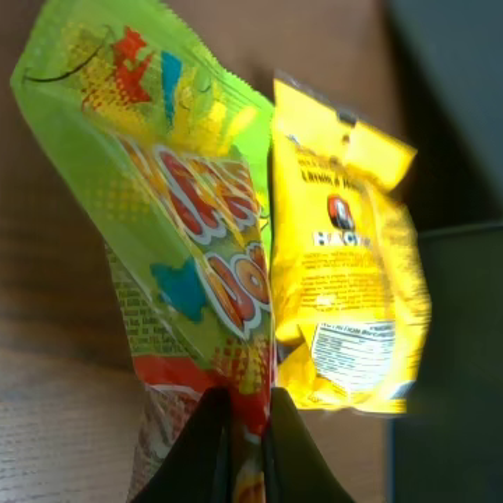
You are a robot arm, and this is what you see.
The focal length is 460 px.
What is the longest dimension of the yellow packet, in metres? Format: JSON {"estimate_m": 0.14}
